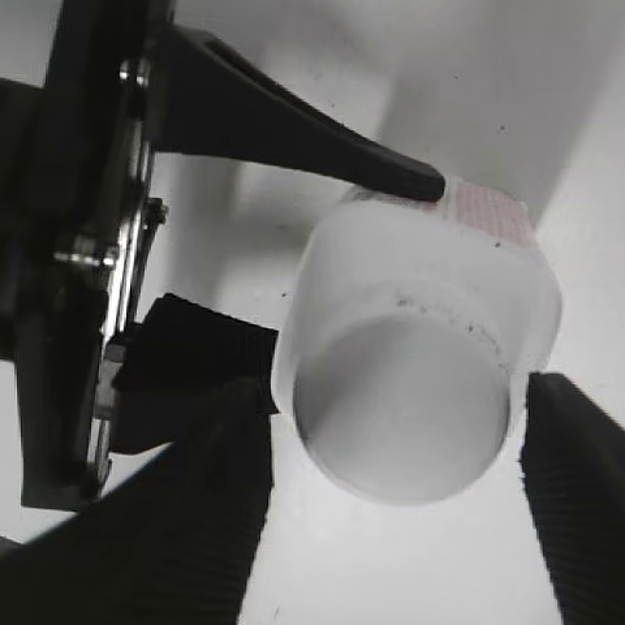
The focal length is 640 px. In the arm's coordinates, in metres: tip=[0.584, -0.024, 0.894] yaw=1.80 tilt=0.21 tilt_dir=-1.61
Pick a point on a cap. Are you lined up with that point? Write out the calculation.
Cap: at (400, 408)
Where the gripper would land: (399, 422)
Gap right in the image ≈ 0.002 m
Gap up in the image ≈ 0.009 m
Image right, in the arm's axes = (cos(yaw), sin(yaw)) = (cos(1.80), sin(1.80)) = (-0.227, 0.974)
Image up, in the arm's axes = (-sin(yaw), cos(yaw)) = (-0.974, -0.227)
Move = gap right * image right + gap up * image up = 0.002 * (-0.227, 0.974) + 0.009 * (-0.974, -0.227) = (-0.009, 0.000) m
Target = tip + move = (0.584, -0.024) + (-0.009, 0.000) = (0.575, -0.024) m
Distance to move = sqrt((-0.009)^2 + 0.000^2) = 0.009 m
Lined up (within 0.02 m)? 0.009 < 0.02, so yes
